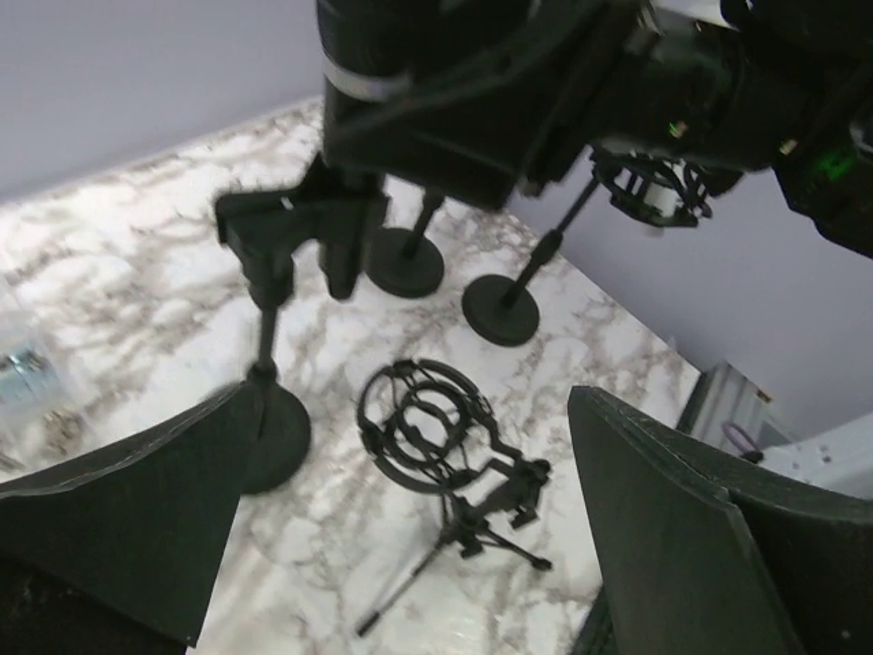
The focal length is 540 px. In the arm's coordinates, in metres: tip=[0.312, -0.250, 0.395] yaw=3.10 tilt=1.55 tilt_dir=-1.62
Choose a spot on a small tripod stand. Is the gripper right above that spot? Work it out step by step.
Small tripod stand: at (334, 208)
Going straight down, the gripper lands at: (278, 631)
Error right in the picture: about -0.029 m, ignoring height (the point only appears right of the landing spot because of the viewpoint)
Error up in the picture: about 0.127 m
Picture right, in the arm's axes = (cos(yaw), sin(yaw)) = (cos(3.10), sin(3.10)) = (-0.999, 0.042)
Picture up, in the arm's axes = (-sin(yaw), cos(yaw)) = (-0.042, -0.999)
Move = error right * picture right + error up * picture up = -0.029 * (-0.999, 0.042) + 0.127 * (-0.042, -0.999) = (0.024, -0.128) m
Target = tip + move = (0.312, -0.250) + (0.024, -0.128) = (0.336, -0.378) m
Distance to move = sqrt(0.024^2 + (-0.128)^2) = 0.130 m
Lined up (within 0.02 m)? 0.130 >= 0.02, so no
